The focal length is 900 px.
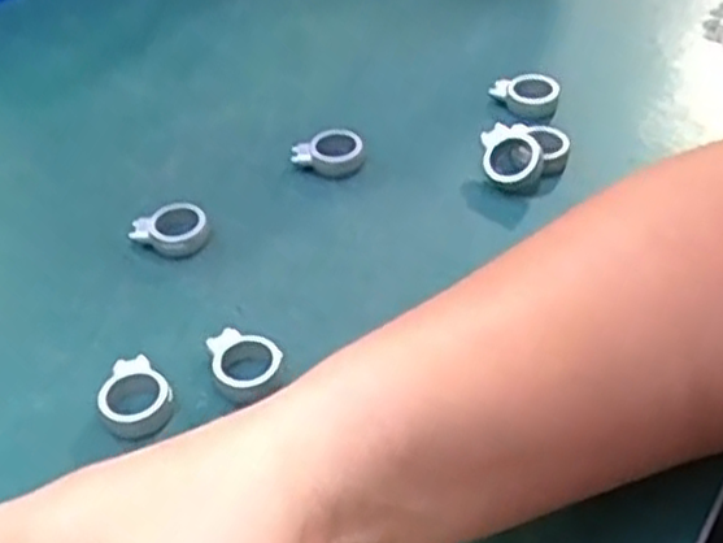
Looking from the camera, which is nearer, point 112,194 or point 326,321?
point 326,321

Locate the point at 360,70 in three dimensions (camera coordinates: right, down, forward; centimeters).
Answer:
(-0.1, -10.9, 49.1)

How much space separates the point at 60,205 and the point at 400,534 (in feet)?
0.899

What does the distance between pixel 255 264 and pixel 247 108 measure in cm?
12.0

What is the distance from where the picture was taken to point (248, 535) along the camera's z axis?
175mm

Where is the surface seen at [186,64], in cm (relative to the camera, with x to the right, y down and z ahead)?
(-9.8, -11.6, 50.2)

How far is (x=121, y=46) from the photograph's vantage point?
1.692ft

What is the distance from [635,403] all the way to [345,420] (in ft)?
0.294

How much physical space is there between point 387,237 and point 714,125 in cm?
17.8

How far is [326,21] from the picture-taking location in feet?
1.716

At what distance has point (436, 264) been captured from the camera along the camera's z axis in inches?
15.15

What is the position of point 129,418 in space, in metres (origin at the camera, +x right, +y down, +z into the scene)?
(-0.083, 0.053, 0.320)

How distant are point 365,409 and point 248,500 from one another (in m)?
0.037

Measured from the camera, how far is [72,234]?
16.04 inches

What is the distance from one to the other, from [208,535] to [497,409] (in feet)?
0.263

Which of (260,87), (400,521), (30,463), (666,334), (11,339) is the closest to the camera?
(400,521)

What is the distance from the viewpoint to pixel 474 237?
396 millimetres

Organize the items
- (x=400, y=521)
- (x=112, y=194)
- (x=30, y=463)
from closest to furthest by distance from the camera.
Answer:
(x=400, y=521), (x=30, y=463), (x=112, y=194)

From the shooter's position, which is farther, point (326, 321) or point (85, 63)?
point (85, 63)

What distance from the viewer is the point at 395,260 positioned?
390mm

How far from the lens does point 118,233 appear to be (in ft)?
1.329

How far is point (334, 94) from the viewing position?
1.561ft

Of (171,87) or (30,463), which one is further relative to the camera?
(171,87)
